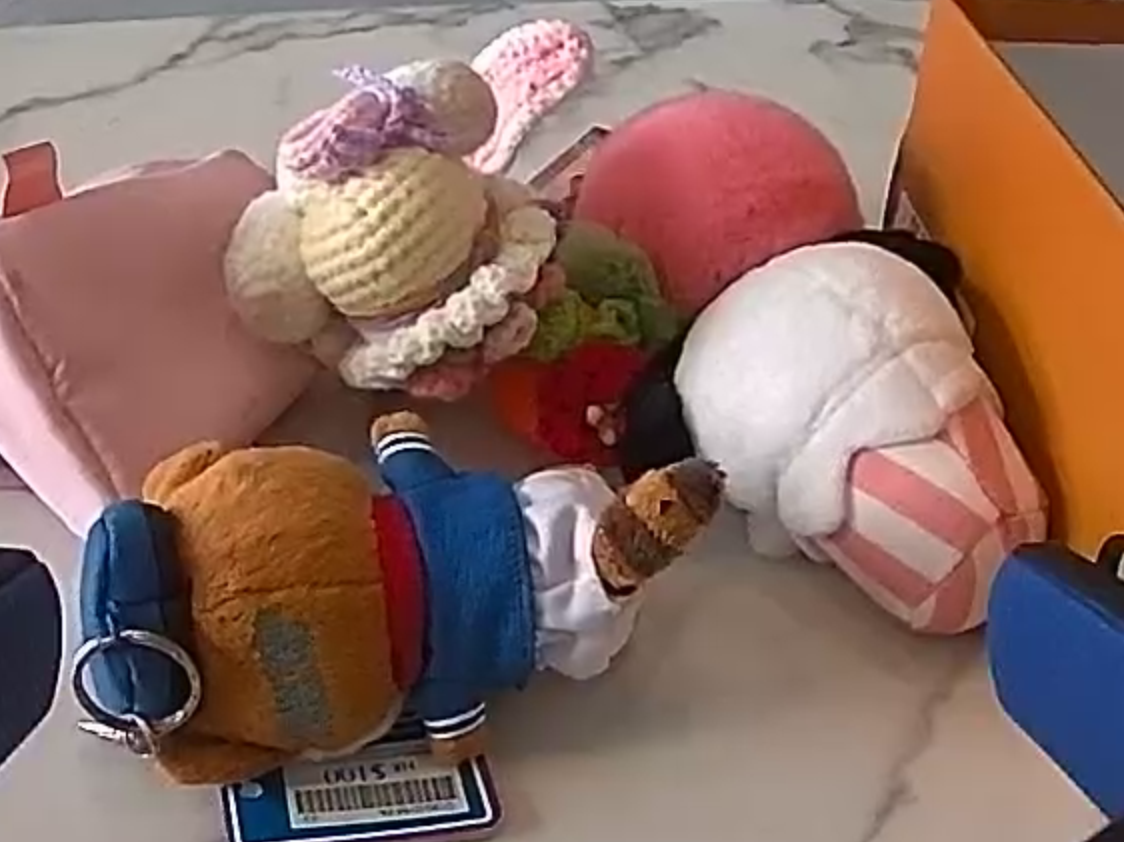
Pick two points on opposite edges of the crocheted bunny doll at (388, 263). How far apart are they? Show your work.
Physical size: about 8.4 cm
Edge pixels: (365, 389), (426, 63)
Size in the image = sqrt((426 - 365)^2 + (389 - 63)^2) = 332 px
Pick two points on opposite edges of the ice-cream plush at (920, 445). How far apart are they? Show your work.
Physical size: about 10.1 cm
Edge pixels: (707, 310), (1045, 524)
Size in the image = sqrt((1045 - 707)^2 + (524 - 310)^2) = 400 px
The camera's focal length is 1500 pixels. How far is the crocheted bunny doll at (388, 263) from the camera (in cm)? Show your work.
Depth = focal length * physical size / size in the image = 1500 * 8.4 / 332 = 38.0 cm
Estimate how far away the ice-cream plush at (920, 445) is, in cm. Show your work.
Depth = focal length * physical size / size in the image = 1500 * 10.1 / 400 = 37.9 cm
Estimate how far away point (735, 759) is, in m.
0.331
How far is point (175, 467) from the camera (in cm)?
33.1
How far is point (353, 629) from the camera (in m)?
0.304
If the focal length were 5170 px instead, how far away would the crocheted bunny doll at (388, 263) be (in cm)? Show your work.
Depth = focal length * physical size / size in the image = 5170 * 8.4 / 332 = 130.8 cm
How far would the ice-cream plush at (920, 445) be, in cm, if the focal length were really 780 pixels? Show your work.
Depth = focal length * physical size / size in the image = 780 * 10.1 / 400 = 19.7 cm
